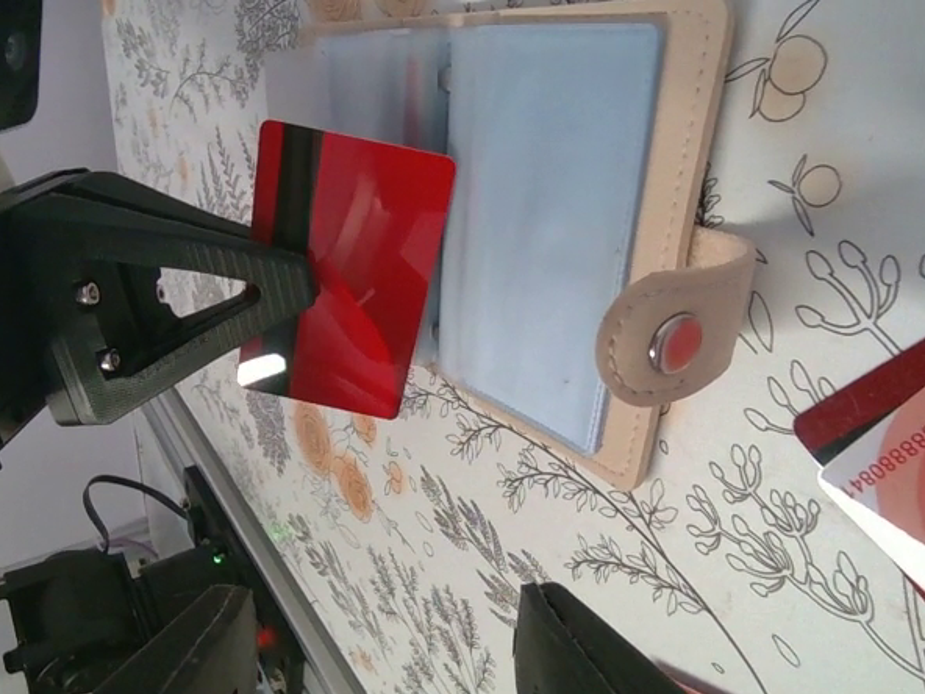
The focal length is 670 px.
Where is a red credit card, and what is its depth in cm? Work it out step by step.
Position in the image: (353, 266)
Edge pixels: (307, 400), (360, 140)
Size in pixels = sqrt((360 - 307)^2 + (400 - 140)^2) = 265 px
True size: about 8.1 cm
Depth = focal length * true size / size in pixels = 670 * 8.1 / 265 = 20.5 cm
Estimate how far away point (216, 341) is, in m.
0.20
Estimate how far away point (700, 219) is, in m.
0.13
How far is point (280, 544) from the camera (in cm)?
41.7
